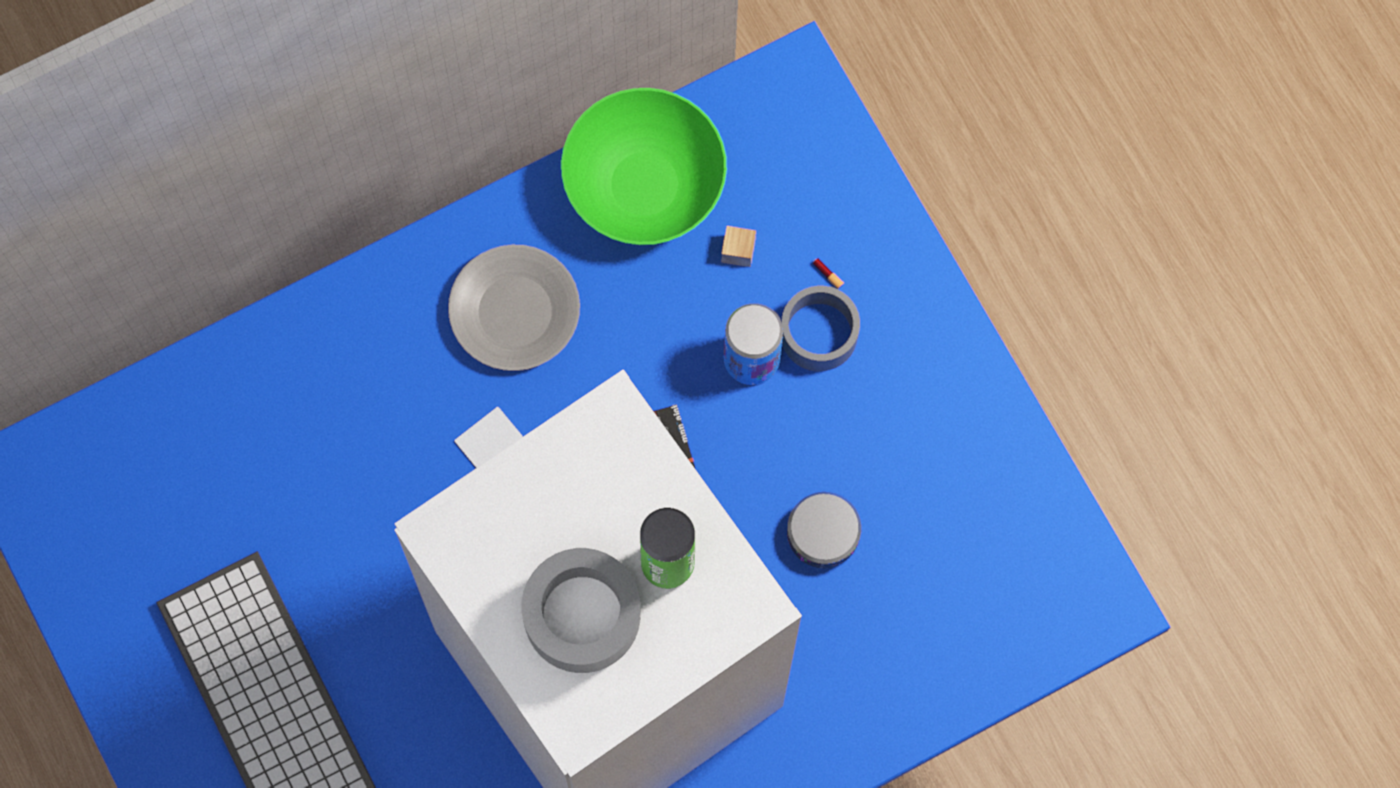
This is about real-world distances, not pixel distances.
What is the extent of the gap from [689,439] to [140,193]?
0.73 m

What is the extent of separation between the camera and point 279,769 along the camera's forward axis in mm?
3491

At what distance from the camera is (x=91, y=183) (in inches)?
142.46

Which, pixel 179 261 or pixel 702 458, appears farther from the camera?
pixel 179 261

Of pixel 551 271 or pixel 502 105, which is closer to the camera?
pixel 551 271

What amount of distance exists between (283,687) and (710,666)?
0.71 metres

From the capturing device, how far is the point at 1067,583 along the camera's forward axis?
3.57 meters

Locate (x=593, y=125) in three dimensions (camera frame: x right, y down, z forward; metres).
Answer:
(-0.127, -0.320, 3.669)

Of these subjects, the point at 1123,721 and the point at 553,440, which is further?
the point at 1123,721

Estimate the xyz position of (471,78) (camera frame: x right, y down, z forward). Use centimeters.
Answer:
(-29.1, -40.2, 392.5)

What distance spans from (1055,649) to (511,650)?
810 millimetres

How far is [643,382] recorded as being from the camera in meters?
3.63

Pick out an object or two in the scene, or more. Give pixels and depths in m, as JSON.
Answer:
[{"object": "battery", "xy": [828, 273], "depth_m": 3.657}, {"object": "can", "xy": [667, 547], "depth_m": 2.893}]

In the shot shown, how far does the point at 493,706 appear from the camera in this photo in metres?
3.40

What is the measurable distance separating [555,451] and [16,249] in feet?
3.12

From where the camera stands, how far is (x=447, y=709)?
352.8 centimetres

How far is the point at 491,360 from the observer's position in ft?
11.87

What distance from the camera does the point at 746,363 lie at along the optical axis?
3541 mm
